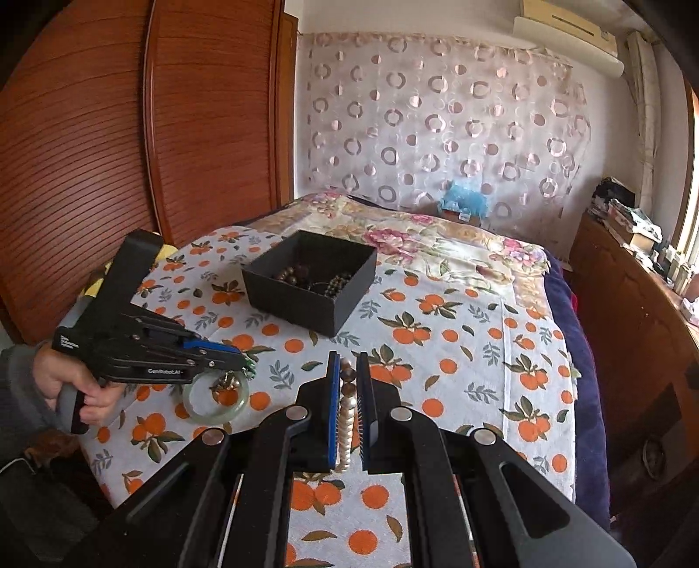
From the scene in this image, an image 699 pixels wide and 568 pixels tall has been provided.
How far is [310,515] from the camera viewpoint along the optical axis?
14.9cm

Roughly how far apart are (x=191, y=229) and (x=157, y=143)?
0.398 metres

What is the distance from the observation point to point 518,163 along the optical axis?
1492 millimetres

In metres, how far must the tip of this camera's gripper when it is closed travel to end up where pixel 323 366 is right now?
0.147

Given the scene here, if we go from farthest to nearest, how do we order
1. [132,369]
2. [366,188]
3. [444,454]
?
[366,188] → [132,369] → [444,454]

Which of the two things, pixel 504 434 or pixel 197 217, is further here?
pixel 197 217

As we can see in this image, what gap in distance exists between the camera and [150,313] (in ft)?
0.714

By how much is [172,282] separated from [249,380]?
253 mm

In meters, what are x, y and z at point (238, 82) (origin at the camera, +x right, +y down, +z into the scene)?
(-0.487, -0.945, 0.845)

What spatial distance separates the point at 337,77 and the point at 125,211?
1.890 m

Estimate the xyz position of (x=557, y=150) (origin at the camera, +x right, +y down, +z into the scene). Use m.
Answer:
(1.487, -1.025, 1.267)

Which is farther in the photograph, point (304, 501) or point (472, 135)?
point (472, 135)

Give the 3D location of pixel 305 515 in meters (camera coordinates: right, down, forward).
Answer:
(-0.032, 0.165, 0.149)

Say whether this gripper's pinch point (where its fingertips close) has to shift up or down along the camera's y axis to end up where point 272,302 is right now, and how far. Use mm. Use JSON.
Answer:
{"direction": "up", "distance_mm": 27}

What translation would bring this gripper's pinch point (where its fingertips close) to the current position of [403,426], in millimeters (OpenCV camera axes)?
(15, 3, -56)

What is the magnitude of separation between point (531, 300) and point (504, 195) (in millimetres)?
1226

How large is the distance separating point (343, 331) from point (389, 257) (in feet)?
2.533

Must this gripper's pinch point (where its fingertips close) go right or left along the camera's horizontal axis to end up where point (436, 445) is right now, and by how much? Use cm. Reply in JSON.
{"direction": "right", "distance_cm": 2.4}

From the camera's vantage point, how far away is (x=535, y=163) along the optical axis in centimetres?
141.6

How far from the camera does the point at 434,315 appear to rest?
0.336 m

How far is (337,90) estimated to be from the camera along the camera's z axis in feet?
5.637

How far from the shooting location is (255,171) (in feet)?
3.932

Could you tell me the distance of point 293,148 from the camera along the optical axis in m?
2.160

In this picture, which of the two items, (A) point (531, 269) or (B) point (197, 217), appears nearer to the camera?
(B) point (197, 217)

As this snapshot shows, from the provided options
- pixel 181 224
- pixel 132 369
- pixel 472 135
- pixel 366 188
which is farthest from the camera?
pixel 366 188

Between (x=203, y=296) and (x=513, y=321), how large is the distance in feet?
1.460

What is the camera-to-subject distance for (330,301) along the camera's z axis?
0.268 meters
